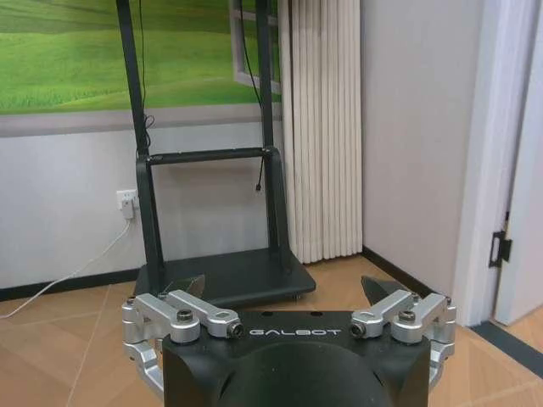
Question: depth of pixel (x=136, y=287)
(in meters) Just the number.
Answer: 1.34

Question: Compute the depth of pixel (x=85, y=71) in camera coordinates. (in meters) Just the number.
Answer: 1.31

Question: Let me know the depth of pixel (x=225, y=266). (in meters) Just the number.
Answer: 1.49

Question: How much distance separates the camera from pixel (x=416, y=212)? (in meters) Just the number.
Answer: 1.31

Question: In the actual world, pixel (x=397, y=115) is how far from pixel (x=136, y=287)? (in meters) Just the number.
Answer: 1.27

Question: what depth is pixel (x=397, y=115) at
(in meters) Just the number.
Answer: 1.33

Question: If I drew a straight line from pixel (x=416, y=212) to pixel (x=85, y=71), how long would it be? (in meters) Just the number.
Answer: 1.43

